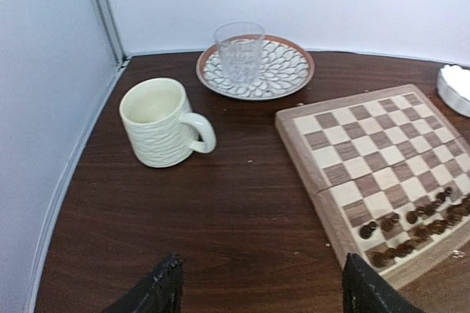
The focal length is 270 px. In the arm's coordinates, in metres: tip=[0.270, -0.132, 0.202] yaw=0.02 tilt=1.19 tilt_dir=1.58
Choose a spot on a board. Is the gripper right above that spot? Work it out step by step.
Board: pixel (374, 154)
Going straight down, the gripper lands at: (258, 311)
Error right in the image ≈ 0.155 m
Error up in the image ≈ 0.189 m
Image right, in the arm's axes = (cos(yaw), sin(yaw)) = (cos(0.02), sin(0.02)) = (1.000, 0.020)
Image up, in the arm's axes = (-sin(yaw), cos(yaw)) = (-0.020, 1.000)
Move = error right × image right + error up × image up = 0.155 × (1.000, 0.020) + 0.189 × (-0.020, 1.000) = (0.151, 0.192) m
Goal = tip + move = (0.270, -0.132) + (0.151, 0.192) = (0.421, 0.060) m
Length of the move = √(0.151² + 0.192²) = 0.244 m
Lined up (within 0.02 m)? 0.244 ≥ 0.02, so no
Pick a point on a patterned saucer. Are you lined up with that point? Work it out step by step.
Patterned saucer: pixel (288, 69)
Going straight down, the gripper lands at: (258, 311)
Error right in the image ≈ 0.048 m
Error up in the image ≈ 0.397 m
Image right, in the arm's axes = (cos(yaw), sin(yaw)) = (cos(0.02), sin(0.02)) = (1.000, 0.020)
Image up, in the arm's axes = (-sin(yaw), cos(yaw)) = (-0.020, 1.000)
Move = error right × image right + error up × image up = 0.048 × (1.000, 0.020) + 0.397 × (-0.020, 1.000) = (0.040, 0.398) m
Goal = tip + move = (0.270, -0.132) + (0.040, 0.398) = (0.310, 0.266) m
Length of the move = √(0.040² + 0.398²) = 0.400 m
Lined up (within 0.02 m)? 0.400 ≥ 0.02, so no
